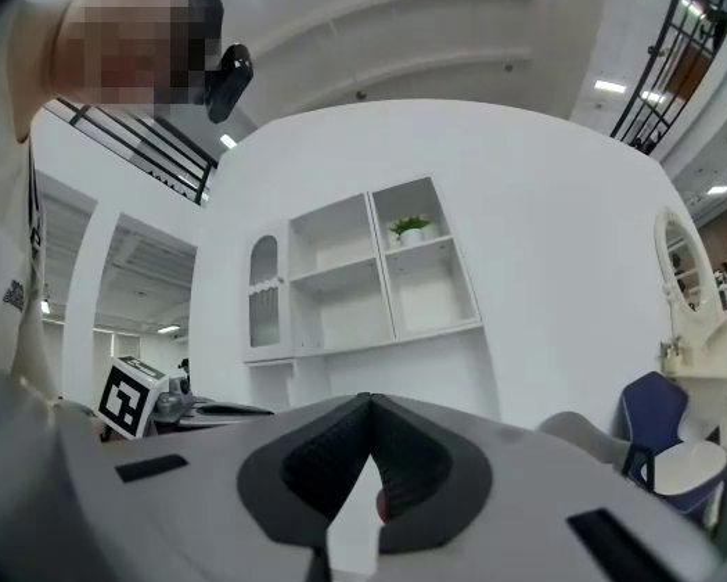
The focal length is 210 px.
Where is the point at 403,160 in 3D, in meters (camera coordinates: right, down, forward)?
(0.231, -0.771, 1.100)

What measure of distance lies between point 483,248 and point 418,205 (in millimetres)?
368

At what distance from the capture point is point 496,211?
0.865m

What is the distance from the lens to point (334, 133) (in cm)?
137.5

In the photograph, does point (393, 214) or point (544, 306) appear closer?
point (544, 306)

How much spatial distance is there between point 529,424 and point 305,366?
967mm

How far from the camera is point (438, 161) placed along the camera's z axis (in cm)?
102.8

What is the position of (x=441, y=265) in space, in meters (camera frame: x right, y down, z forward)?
(0.349, -0.117, 0.900)

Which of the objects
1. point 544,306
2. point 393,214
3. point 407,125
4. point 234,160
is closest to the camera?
point 544,306

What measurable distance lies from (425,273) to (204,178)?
253.0cm

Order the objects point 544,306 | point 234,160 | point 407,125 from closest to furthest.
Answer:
point 544,306
point 407,125
point 234,160

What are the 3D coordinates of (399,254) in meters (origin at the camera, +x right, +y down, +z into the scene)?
(0.141, -0.145, 0.807)

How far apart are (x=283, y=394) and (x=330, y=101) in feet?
15.102

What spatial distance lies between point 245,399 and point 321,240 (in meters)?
0.974

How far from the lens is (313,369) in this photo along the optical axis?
2.912 ft

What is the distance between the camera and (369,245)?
106.8cm

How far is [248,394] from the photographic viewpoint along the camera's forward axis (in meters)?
0.962

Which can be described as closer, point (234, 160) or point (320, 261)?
point (320, 261)

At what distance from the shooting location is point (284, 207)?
1259 millimetres

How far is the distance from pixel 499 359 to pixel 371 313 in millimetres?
588

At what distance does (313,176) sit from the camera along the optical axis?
1269 millimetres

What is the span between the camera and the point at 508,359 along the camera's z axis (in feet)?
2.335
